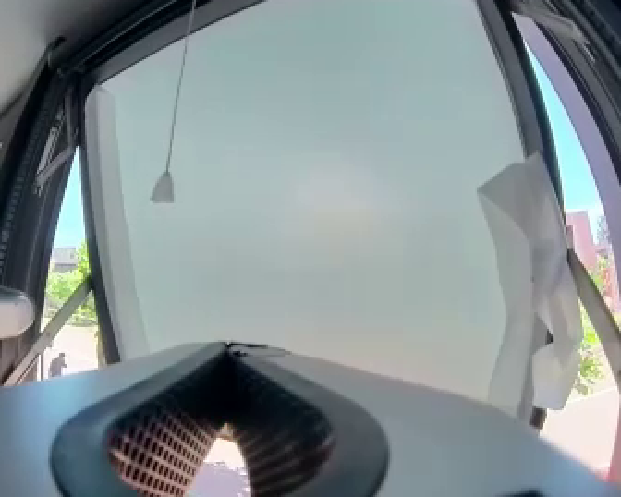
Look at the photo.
The point at column 150, row 298 is at a depth of 496 mm.
The photo places the point at column 470, row 270 at a depth of 373 mm.
From the lens, the point at column 132, row 43 is about 362 mm away.
